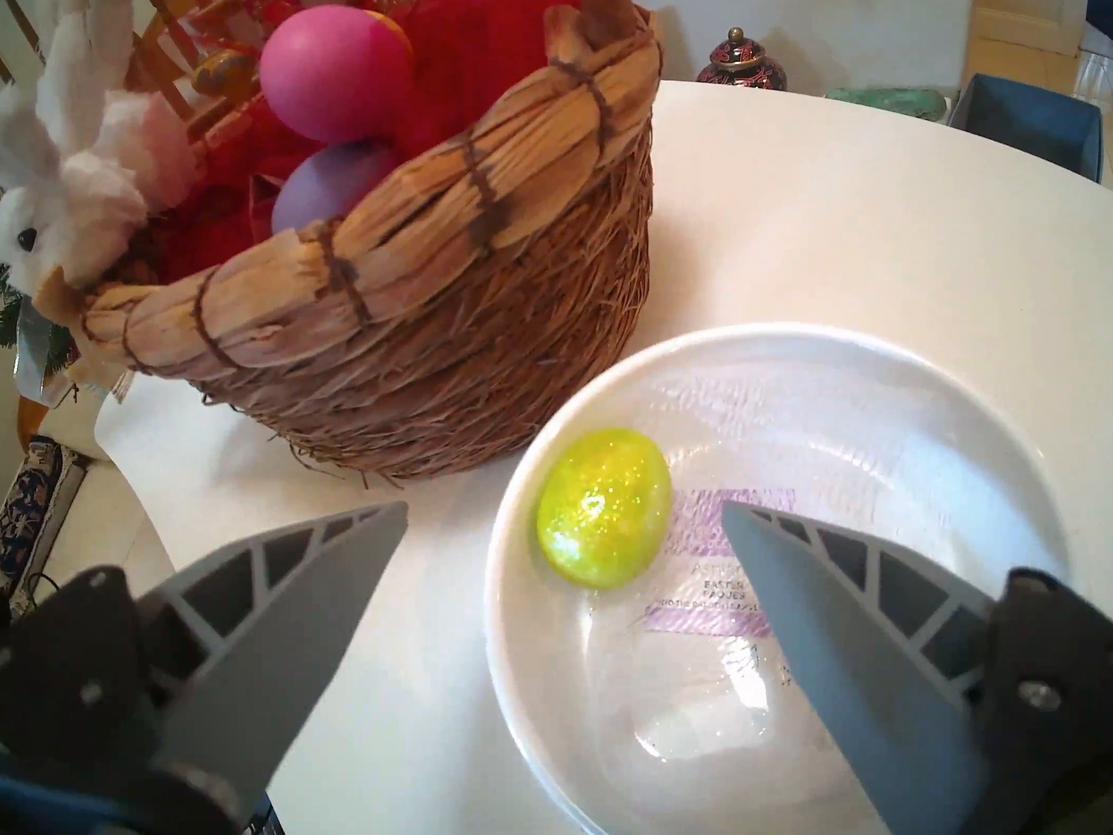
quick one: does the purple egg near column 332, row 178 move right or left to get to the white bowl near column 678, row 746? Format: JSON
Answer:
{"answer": "right"}
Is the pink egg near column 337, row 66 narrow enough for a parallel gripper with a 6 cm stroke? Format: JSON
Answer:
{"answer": true}
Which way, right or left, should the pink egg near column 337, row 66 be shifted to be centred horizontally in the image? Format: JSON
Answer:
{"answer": "right"}
